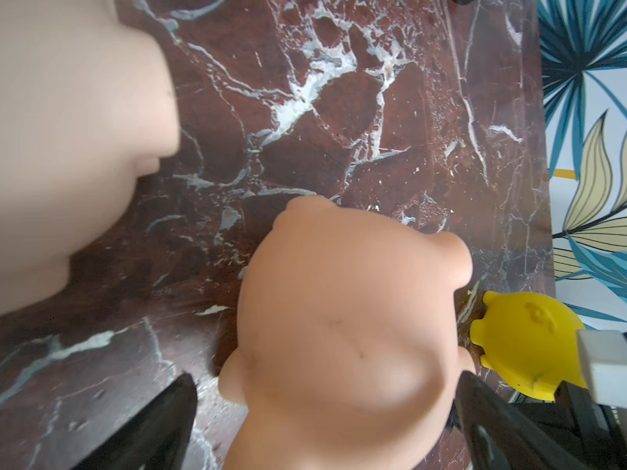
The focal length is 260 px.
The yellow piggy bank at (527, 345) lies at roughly 10.6 in from the camera.
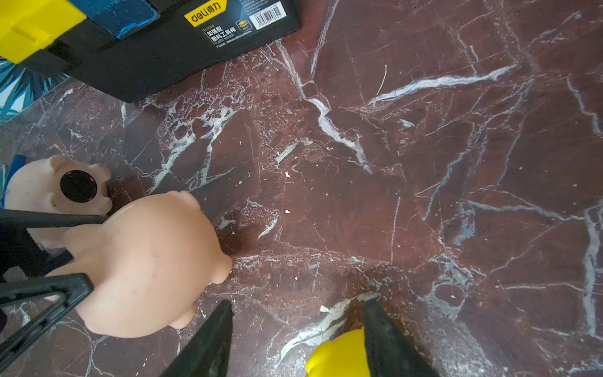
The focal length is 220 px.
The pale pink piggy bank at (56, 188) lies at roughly 11.3 in from the camera.
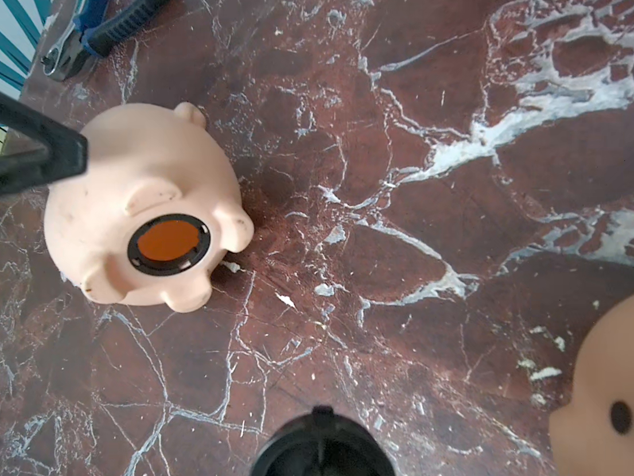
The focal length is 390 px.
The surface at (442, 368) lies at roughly 7.5 in from the camera.
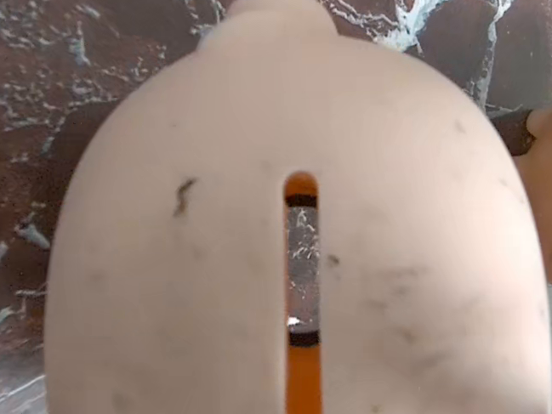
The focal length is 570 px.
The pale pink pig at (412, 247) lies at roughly 3.4 in from the camera.
